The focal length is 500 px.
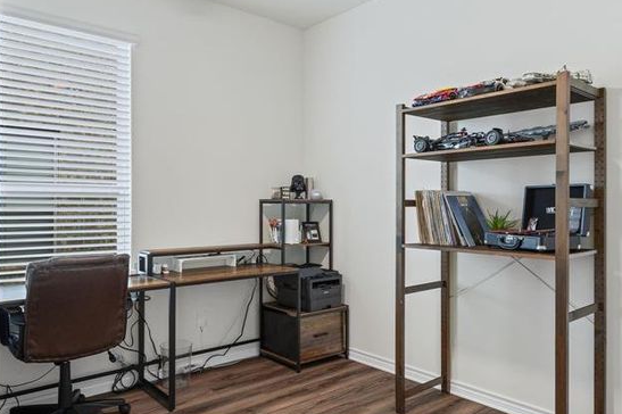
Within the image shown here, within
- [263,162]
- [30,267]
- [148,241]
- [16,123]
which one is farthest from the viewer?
[263,162]

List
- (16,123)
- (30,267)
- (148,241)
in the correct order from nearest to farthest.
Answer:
(30,267) → (16,123) → (148,241)

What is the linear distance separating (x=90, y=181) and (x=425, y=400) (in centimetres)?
257

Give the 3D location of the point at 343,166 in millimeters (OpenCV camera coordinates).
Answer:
(256, -327, 4058)

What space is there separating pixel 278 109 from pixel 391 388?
2.36 metres

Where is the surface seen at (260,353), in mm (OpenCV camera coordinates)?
(-412, 1173, 4000)

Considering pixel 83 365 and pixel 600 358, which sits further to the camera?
pixel 83 365

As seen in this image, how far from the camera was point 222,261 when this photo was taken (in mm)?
3684

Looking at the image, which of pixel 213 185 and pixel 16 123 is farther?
pixel 213 185

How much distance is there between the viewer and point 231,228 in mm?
3917

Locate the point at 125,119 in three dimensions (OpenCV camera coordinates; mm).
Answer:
(-1282, -599, 3352)

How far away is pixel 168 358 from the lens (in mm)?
3233

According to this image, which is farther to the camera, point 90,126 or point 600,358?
point 90,126

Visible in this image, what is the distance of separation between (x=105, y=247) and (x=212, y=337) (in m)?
1.07

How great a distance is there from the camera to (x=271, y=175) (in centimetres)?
419

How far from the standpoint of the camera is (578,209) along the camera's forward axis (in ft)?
8.46

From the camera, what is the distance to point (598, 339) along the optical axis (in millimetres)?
2654

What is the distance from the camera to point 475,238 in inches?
114

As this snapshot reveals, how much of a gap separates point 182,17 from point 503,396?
10.9 ft

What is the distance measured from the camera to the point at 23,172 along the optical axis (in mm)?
2927

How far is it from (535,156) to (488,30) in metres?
0.85

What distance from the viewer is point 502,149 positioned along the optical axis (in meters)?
2.58

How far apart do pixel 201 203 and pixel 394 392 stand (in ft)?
6.21
